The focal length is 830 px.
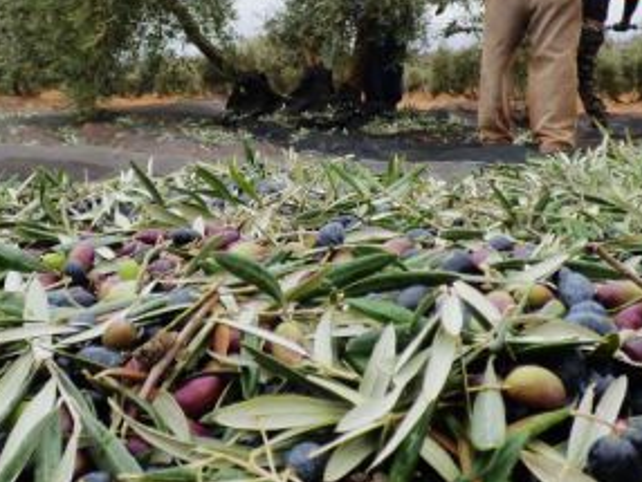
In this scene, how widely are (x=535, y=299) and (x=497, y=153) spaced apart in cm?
663

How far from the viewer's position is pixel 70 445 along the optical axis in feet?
2.43

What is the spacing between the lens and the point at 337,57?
13.8m

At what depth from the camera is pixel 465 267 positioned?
1.07 metres

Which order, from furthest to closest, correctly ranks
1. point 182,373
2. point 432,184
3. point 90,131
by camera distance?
point 90,131 → point 432,184 → point 182,373

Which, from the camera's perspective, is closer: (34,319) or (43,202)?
(34,319)

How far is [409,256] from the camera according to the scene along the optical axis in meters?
1.15

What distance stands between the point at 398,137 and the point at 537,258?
34.6 ft

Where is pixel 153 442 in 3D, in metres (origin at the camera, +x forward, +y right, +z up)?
(0.76, -0.15, -0.18)

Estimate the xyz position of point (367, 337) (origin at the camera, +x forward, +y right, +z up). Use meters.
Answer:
(0.90, 0.05, -0.10)

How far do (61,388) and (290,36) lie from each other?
13.7 meters

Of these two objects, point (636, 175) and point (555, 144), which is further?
point (555, 144)

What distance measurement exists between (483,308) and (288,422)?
0.26 meters

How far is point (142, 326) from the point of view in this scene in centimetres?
96

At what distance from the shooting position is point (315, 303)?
1.04 m

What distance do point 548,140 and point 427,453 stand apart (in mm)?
6810

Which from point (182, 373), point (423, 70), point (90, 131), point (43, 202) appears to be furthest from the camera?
point (423, 70)

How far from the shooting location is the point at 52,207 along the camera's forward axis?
170 cm

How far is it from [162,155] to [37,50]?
5.41 m

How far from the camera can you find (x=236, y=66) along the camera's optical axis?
14.0m

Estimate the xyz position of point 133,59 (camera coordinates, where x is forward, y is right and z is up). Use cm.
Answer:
(1305, -300, 292)

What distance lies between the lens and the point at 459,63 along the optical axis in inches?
1079

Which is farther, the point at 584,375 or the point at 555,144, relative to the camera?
the point at 555,144
